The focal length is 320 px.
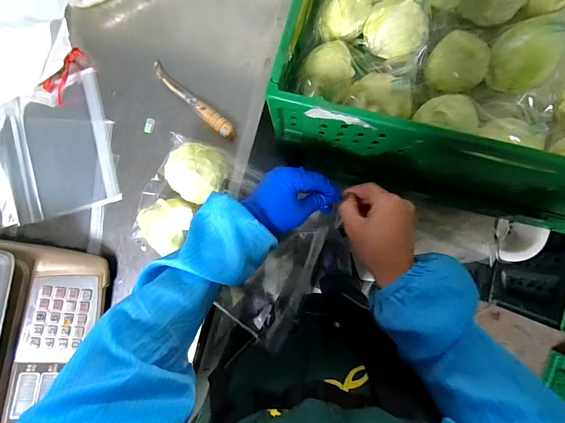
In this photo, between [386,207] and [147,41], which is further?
[147,41]

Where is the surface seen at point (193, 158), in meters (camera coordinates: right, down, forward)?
(-0.130, -0.076, 0.451)

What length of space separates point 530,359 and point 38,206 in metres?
1.637

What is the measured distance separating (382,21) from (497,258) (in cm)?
54.2

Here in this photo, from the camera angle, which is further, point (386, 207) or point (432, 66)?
point (432, 66)

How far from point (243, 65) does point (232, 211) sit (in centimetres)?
34.3

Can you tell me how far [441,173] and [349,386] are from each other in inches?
13.84

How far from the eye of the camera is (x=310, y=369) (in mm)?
349

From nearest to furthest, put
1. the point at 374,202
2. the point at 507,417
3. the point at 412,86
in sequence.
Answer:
the point at 507,417, the point at 374,202, the point at 412,86

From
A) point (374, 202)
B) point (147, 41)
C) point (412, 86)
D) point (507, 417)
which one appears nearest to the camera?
point (507, 417)

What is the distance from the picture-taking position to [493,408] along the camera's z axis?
0.295 metres

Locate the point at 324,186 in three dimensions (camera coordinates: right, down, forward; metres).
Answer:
(0.049, -0.031, 0.398)

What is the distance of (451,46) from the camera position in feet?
1.647

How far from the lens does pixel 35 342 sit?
48.1 centimetres

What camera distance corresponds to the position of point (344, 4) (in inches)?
19.80

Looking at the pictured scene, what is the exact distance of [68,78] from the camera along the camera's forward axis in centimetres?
56.0

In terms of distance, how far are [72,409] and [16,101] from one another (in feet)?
1.990

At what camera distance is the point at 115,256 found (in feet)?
1.805

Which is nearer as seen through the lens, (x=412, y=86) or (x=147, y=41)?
(x=412, y=86)

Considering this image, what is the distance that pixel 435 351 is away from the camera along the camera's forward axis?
1.054 feet

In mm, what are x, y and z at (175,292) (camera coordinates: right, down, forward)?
(-111, 83, 322)

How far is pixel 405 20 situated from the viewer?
0.497 metres

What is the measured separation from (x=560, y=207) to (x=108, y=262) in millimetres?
731
